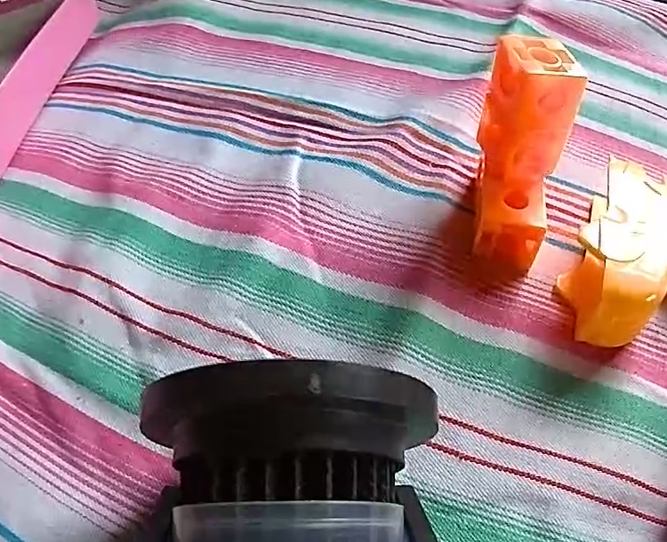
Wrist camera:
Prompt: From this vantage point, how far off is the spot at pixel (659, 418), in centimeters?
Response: Looks like 12.9 cm.

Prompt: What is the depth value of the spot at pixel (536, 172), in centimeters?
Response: The depth is 15.4 cm.

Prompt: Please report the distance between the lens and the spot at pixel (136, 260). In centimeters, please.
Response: Approximately 16.1 cm.

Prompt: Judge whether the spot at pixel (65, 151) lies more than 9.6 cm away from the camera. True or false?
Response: true

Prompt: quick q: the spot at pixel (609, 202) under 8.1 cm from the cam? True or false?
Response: false

